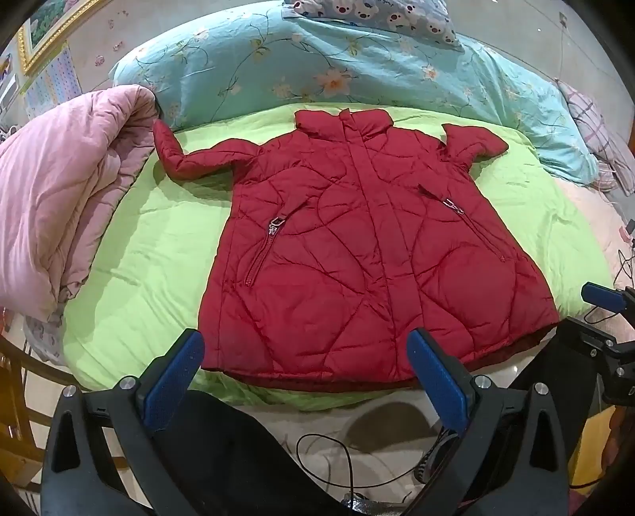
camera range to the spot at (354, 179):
46 cm
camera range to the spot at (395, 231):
36 cm
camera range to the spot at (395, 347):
26 cm
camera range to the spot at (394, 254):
34 cm
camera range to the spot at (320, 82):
58 cm
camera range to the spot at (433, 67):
54 cm
